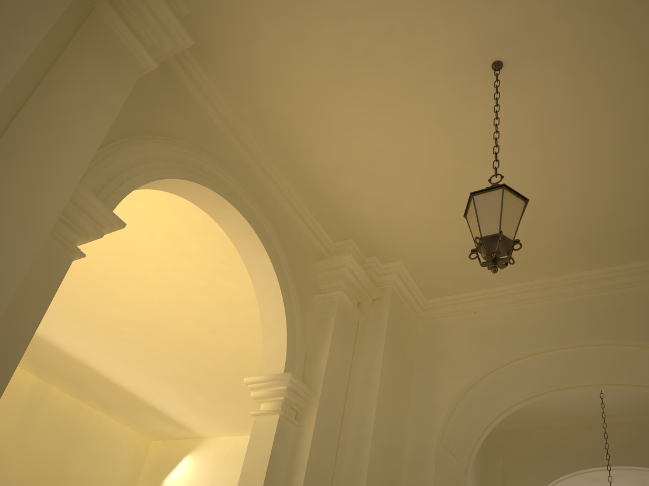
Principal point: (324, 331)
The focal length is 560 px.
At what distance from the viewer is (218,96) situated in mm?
6079

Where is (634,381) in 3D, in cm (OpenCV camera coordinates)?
(431, 70, 770)

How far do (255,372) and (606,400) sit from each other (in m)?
6.96

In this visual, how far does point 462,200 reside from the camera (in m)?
6.81

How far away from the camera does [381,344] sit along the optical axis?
7563 mm

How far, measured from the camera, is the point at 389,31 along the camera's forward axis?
5.22 meters

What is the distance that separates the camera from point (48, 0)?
3784 mm

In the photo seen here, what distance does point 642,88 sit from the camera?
5.26m

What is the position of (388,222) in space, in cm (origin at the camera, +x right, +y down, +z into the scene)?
(84, -145, 735)

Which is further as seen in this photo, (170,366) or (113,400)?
(113,400)

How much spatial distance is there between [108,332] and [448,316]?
23.5ft

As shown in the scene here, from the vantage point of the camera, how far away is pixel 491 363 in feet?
25.2

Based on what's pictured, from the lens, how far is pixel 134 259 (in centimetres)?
924

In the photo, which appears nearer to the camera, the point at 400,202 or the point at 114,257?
the point at 400,202

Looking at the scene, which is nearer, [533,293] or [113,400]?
[533,293]

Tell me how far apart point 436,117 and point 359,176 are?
122cm

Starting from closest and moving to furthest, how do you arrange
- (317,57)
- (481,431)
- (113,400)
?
(317,57) → (481,431) → (113,400)

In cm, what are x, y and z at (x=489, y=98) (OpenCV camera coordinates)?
(167, -236, 561)

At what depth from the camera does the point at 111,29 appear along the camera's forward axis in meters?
4.59

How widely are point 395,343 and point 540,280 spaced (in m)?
2.23

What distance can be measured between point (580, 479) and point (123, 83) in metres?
10.5

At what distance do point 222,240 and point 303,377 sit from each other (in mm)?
2815

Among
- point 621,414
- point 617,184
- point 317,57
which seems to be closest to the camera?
point 317,57
